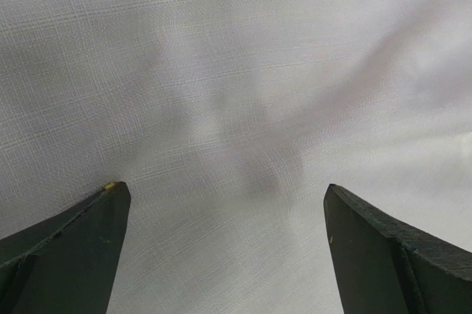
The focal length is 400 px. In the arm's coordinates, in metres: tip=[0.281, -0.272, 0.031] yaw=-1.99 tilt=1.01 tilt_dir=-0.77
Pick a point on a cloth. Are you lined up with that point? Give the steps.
Cloth: at (231, 66)
Going straight down, the gripper lands at: (197, 192)
Offset right in the picture ≈ 0.015 m
Offset up in the picture ≈ 0.057 m
Picture right, in the arm's axes = (cos(yaw), sin(yaw)) = (cos(-1.99), sin(-1.99)) = (-0.407, -0.913)
Picture up, in the arm's axes = (-sin(yaw), cos(yaw)) = (0.913, -0.407)
Move = offset right × picture right + offset up × picture up = 0.015 × (-0.407, -0.913) + 0.057 × (0.913, -0.407) = (0.046, -0.037) m
Target = tip + move = (0.281, -0.272) + (0.046, -0.037) = (0.327, -0.309) m
Distance to move = √(0.046² + (-0.037)²) = 0.059 m
Lined up (within 0.02 m)? 0.059 ≥ 0.02, so no
